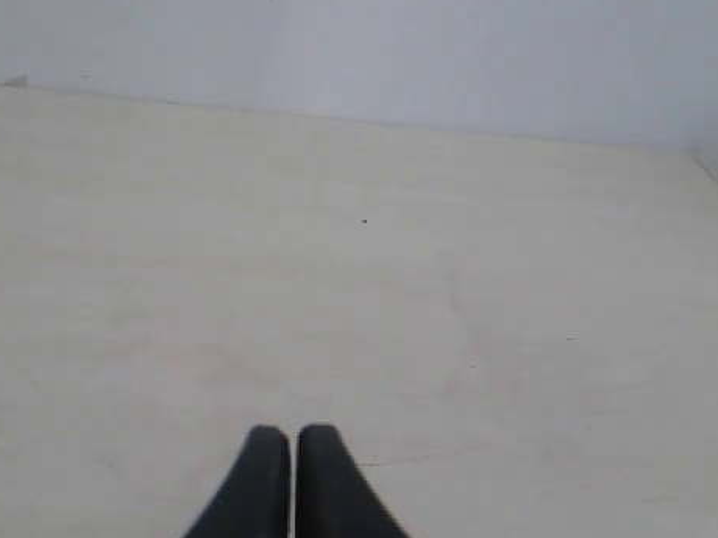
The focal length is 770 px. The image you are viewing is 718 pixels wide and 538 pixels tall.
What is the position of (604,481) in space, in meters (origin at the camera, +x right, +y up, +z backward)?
(0.111, -0.096, -0.360)

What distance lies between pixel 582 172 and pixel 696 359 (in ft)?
0.765

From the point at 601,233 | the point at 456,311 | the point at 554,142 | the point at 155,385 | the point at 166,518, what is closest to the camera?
the point at 166,518

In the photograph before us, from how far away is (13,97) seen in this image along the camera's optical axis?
1.999 ft

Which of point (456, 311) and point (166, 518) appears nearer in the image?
point (166, 518)

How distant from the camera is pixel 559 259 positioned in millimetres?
519

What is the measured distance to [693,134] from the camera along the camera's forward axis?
2.285 ft

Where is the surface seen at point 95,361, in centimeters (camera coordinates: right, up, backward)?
(-12.9, -4.5, -37.1)

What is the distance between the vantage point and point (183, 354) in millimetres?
385

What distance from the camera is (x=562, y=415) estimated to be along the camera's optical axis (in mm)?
393

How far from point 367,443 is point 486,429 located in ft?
0.200

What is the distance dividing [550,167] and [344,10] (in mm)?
208

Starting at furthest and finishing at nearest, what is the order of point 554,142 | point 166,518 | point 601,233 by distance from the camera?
1. point 554,142
2. point 601,233
3. point 166,518

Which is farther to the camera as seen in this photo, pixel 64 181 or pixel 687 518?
pixel 64 181

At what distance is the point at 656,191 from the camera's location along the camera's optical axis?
0.632 metres

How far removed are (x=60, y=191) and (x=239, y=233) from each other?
126 mm

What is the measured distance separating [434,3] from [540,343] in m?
0.303

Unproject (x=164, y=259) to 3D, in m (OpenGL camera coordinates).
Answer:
(-0.116, 0.006, -0.451)

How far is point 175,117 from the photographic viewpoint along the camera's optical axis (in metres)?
0.624

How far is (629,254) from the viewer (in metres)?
0.539

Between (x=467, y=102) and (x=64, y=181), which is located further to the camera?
(x=467, y=102)

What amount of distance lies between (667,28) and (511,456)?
1.396 feet

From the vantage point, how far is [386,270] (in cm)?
47.7
